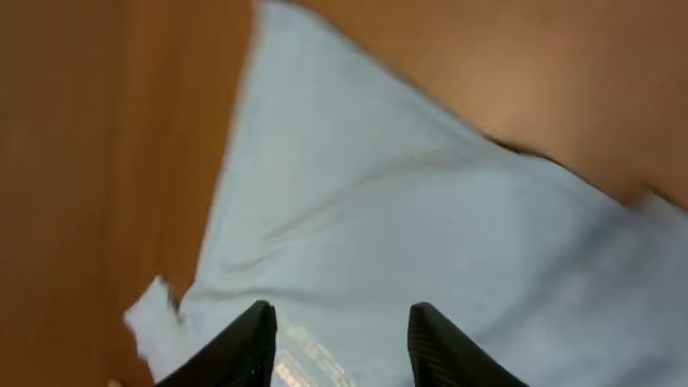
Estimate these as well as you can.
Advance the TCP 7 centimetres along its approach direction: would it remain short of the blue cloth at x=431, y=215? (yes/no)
Yes
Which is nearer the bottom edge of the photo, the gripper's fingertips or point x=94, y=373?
Point x=94, y=373
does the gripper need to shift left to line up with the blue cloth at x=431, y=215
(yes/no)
No
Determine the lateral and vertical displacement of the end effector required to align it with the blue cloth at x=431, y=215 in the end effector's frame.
Right by 6.0 centimetres and down by 4.1 centimetres
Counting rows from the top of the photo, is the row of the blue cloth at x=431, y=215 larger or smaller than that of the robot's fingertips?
Smaller
